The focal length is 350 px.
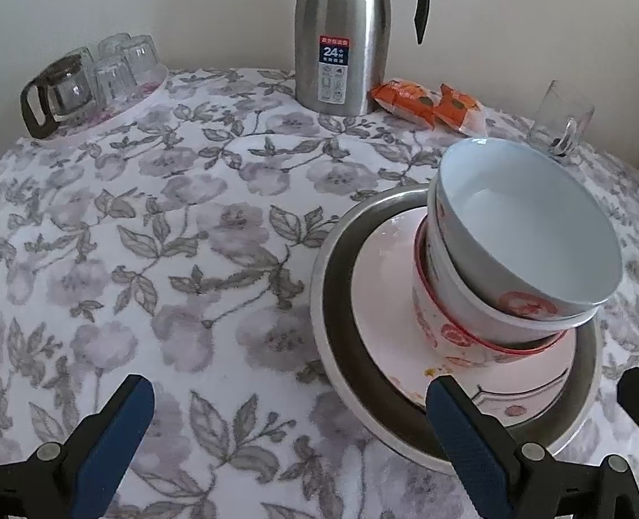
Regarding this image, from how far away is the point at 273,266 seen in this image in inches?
11.79

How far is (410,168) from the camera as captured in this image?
15.42 inches

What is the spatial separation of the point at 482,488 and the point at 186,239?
0.306m

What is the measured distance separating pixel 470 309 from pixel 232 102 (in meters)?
0.452

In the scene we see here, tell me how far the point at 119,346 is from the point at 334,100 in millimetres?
388

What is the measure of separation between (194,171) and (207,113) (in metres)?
0.141

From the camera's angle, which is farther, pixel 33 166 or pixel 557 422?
pixel 33 166

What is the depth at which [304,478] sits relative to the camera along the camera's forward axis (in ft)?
0.658

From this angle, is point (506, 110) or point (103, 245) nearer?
point (103, 245)

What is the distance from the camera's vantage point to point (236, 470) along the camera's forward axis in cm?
20.0

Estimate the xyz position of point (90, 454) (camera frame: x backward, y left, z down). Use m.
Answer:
(-0.060, 0.054, 0.046)

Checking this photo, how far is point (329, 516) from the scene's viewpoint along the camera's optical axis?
0.607 ft

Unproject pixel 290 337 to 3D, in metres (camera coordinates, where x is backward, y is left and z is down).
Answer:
(-0.262, 0.022, 0.060)

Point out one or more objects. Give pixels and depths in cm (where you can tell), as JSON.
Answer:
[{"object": "glass pot", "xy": [68, 93]}, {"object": "pink plate", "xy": [379, 301], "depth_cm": 22.4}, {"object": "steel thermos jug", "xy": [339, 17], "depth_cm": 34.5}, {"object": "metal plate", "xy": [335, 322], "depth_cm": 20.9}]

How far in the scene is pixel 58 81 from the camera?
37.9cm

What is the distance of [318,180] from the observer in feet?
1.206

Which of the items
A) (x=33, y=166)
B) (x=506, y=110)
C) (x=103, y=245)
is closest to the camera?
(x=103, y=245)

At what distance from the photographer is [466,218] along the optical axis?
0.563ft
